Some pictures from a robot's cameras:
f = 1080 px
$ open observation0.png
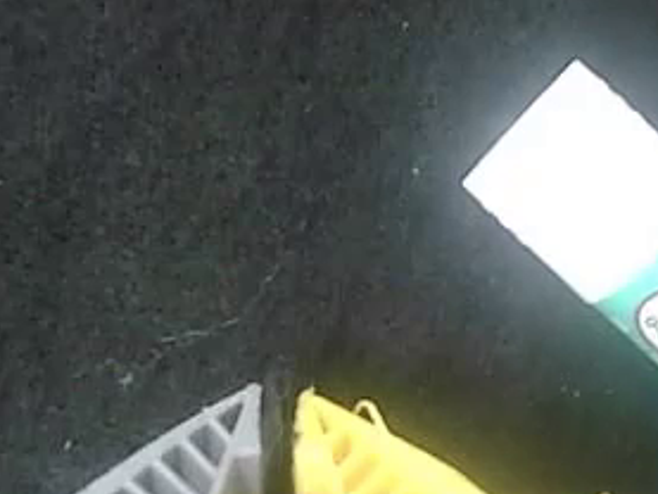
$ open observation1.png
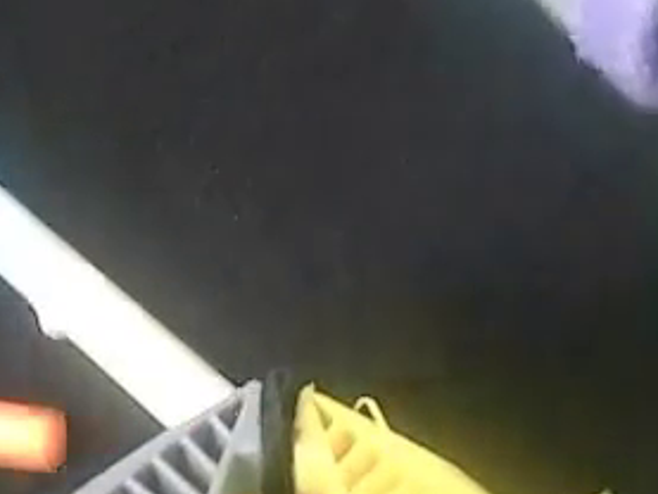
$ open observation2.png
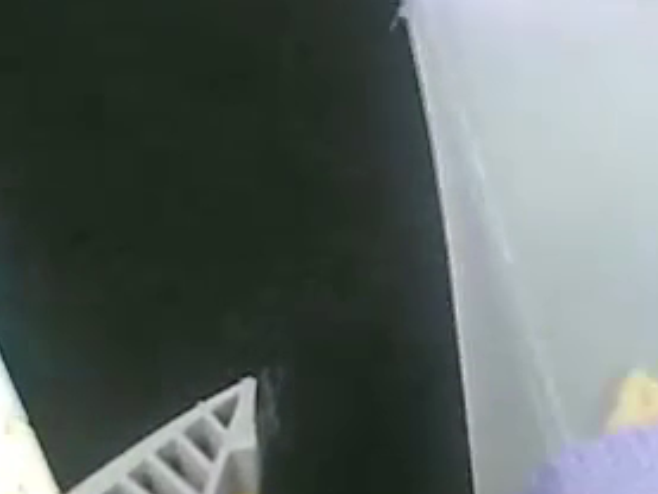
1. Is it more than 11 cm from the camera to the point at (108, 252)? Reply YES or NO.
YES
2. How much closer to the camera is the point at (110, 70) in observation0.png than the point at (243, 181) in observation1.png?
10.2 cm
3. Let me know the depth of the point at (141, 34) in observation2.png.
around 26.5 cm
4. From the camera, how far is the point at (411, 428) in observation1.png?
around 20.5 cm
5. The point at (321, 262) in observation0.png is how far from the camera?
around 13.6 cm
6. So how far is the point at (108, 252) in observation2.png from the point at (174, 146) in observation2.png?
around 3.3 cm
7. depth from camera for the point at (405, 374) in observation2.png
around 22.4 cm
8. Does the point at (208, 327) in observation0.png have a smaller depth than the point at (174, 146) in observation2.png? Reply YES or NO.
YES
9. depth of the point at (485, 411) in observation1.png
around 20.2 cm
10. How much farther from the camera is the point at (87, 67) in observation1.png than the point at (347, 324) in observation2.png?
3.7 cm
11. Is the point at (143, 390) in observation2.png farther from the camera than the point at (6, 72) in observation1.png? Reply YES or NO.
NO
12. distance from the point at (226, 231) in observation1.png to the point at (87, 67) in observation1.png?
around 6.2 cm
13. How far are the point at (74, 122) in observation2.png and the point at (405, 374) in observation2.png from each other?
around 9.5 cm
